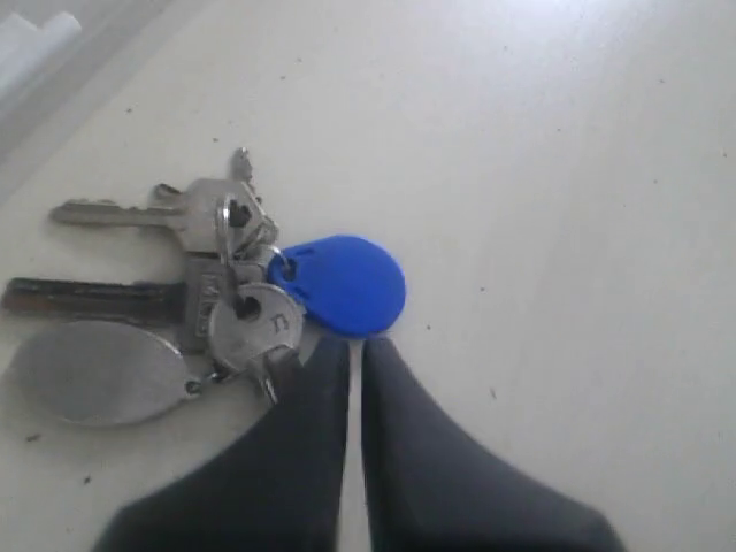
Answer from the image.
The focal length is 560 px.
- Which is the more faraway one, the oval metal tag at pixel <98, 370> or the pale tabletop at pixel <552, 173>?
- the pale tabletop
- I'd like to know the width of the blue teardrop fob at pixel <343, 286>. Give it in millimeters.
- 34 mm
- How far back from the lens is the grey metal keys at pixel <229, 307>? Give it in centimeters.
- 14.3 cm
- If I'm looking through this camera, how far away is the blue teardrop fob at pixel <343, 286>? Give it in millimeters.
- 156 mm
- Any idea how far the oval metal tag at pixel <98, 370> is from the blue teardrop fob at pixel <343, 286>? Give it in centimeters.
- 6.4 cm
